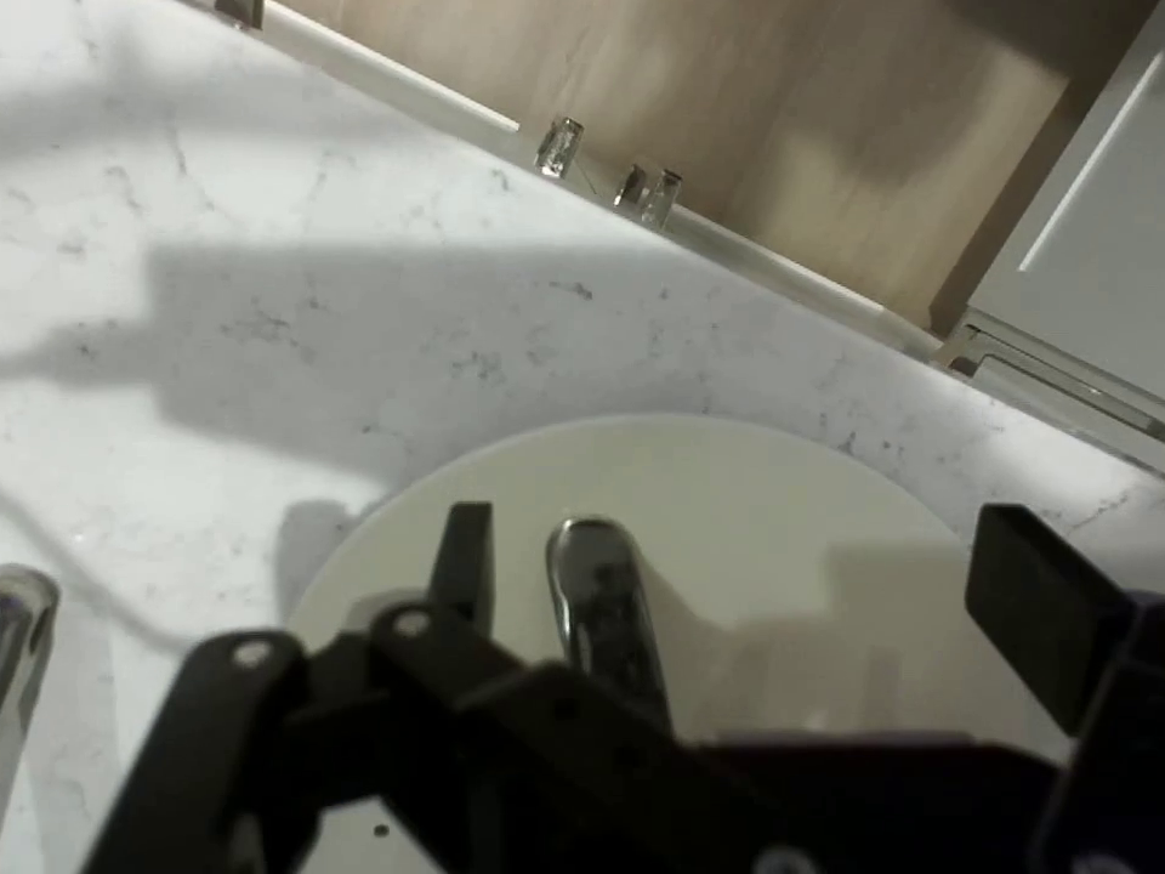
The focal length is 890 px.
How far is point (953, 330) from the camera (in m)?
1.13
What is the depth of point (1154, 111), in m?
0.93
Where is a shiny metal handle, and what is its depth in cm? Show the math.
Position in the image: (595, 568)
Edge pixels: (559, 635), (648, 616)
Apparent span = √((648 - 559)² + (635 - 616)²) = 91 px
True span ≈ 2.1 cm
Distance from the camera = focal length × true span / apparent span = 890 × 2.1 / 91 = 20.5 cm
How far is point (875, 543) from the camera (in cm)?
22.3
